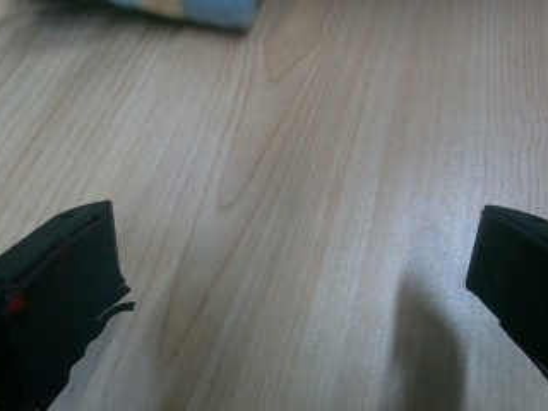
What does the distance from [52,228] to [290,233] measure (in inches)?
2.67

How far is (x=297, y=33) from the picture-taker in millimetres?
162

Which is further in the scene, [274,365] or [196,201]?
[196,201]

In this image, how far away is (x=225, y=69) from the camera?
0.500 feet

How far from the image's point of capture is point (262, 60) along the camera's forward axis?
15.4 cm

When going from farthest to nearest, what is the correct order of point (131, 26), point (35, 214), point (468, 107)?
point (131, 26) > point (468, 107) > point (35, 214)

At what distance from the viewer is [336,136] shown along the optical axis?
137mm

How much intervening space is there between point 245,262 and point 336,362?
0.125 feet

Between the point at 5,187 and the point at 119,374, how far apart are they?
0.079 metres

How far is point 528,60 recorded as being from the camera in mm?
155

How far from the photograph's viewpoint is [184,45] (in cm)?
15.9

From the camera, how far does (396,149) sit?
5.28 inches

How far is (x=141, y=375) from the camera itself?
0.325 ft

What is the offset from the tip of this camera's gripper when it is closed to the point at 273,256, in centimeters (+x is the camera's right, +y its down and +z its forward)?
(-0.5, 0.8, 0.2)

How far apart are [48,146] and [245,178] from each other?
0.076 meters

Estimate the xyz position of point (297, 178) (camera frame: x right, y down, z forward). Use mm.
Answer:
(8, -9, 128)

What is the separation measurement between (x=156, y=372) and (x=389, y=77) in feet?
0.440

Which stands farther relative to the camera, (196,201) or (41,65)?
(41,65)

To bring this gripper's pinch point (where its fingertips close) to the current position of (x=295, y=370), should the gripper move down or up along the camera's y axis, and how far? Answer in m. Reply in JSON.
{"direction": "down", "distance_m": 0.037}

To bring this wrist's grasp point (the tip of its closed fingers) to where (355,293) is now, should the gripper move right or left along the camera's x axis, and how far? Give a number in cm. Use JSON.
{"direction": "right", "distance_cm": 1.9}

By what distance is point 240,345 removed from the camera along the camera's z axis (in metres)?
0.103

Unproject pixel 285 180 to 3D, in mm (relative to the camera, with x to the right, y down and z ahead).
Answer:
(4, -9, 128)

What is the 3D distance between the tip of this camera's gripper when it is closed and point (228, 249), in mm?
20

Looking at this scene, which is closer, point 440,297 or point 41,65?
point 440,297

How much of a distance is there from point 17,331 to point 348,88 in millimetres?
132

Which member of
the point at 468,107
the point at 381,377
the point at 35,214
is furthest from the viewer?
the point at 468,107

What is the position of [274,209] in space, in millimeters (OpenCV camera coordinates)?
(0, 1, 123)
